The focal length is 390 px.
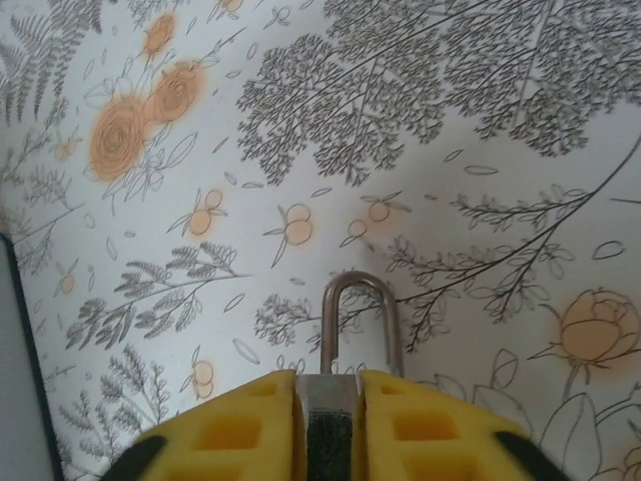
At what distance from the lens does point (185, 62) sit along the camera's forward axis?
184 millimetres

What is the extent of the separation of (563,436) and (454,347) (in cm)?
3.3

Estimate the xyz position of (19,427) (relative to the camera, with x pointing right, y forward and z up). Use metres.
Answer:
(-0.143, 0.182, -0.088)

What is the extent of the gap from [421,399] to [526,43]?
10.8 centimetres

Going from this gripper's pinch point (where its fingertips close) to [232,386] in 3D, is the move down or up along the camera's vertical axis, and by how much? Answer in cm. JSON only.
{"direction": "down", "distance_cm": 1.8}

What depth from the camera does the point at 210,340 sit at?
0.151 m

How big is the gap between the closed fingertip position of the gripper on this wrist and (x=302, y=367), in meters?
0.040

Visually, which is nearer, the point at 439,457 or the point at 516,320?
the point at 439,457

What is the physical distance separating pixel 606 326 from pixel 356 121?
0.316 feet

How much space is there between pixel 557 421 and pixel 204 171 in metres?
0.150

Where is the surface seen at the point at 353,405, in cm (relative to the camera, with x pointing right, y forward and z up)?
(0.6, 7.7, -3.2)

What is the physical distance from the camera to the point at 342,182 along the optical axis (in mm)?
137

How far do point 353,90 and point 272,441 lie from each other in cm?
11.8

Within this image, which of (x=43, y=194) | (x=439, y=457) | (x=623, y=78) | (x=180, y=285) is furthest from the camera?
(x=43, y=194)

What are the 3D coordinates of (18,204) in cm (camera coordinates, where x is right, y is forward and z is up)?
(-18.1, 23.0, 2.1)

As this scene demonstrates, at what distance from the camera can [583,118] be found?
4.21 inches

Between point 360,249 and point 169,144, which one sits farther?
point 169,144

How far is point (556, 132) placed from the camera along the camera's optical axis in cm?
10.9

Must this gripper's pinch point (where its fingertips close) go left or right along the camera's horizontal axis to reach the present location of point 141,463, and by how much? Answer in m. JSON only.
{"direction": "left", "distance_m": 0.028}

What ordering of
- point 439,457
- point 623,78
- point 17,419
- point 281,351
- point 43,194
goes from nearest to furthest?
1. point 439,457
2. point 623,78
3. point 281,351
4. point 17,419
5. point 43,194

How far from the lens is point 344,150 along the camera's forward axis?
5.46 inches

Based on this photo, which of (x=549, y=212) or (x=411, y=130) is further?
(x=411, y=130)

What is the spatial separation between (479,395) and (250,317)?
80 millimetres

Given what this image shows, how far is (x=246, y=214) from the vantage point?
0.502 ft

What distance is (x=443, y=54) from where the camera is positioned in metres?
0.128

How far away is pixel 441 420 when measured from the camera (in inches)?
2.78

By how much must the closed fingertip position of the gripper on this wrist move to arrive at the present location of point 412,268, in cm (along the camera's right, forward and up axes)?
(2.6, 2.8, 2.7)
